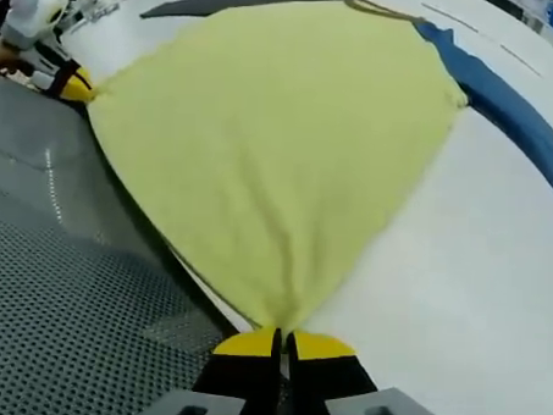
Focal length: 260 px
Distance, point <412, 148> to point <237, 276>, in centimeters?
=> Somewhere around 14.0 cm.
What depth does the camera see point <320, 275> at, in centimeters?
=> The depth is 12.5 cm.
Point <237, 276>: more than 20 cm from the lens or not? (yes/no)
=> no
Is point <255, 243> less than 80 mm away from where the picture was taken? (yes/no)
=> no
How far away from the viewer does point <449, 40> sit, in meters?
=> Estimated at 0.230 m.
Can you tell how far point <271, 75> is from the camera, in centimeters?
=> Maybe 21.1 cm.
